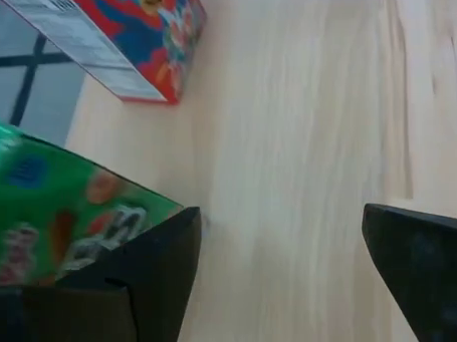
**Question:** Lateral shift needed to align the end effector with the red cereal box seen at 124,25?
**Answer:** Left by 7.1 cm

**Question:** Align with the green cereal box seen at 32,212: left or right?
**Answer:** Left

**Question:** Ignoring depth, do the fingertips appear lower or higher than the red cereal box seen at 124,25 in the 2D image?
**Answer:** Lower

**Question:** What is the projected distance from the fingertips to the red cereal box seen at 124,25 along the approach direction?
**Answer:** 7.1 cm

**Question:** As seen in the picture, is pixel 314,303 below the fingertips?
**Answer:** Yes

